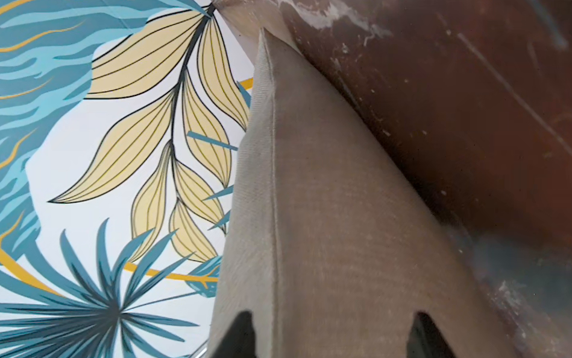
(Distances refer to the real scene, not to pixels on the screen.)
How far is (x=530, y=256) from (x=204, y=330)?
39.02 inches

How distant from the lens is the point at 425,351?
84 mm

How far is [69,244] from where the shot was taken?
69.8 cm

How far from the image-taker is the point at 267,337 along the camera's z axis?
0.431 feet

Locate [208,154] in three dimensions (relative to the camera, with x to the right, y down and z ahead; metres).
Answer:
(-0.128, -0.045, 0.718)

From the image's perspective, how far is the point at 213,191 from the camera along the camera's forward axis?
0.780 m

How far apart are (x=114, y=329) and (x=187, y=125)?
446mm

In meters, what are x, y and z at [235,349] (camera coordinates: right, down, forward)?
(-0.009, 0.030, 0.089)

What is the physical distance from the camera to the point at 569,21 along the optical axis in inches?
2.37

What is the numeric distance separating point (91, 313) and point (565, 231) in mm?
850

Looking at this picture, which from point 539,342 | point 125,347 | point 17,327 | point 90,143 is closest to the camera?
point 539,342

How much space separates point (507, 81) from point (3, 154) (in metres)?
0.612

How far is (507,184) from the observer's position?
127mm

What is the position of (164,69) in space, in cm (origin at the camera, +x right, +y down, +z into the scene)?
(-16.8, -14.6, 57.4)

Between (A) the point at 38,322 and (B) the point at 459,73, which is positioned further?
(A) the point at 38,322

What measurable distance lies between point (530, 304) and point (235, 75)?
1.719 feet

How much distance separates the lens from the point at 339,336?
13.3 cm

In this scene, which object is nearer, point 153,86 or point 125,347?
point 153,86

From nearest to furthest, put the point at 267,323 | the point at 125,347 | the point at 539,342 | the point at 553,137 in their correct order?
1. the point at 553,137
2. the point at 267,323
3. the point at 539,342
4. the point at 125,347

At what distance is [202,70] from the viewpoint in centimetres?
60.3

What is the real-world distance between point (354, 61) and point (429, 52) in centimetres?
6.6

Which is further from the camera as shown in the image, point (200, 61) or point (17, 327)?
point (17, 327)

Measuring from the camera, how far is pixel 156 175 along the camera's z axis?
69.2cm
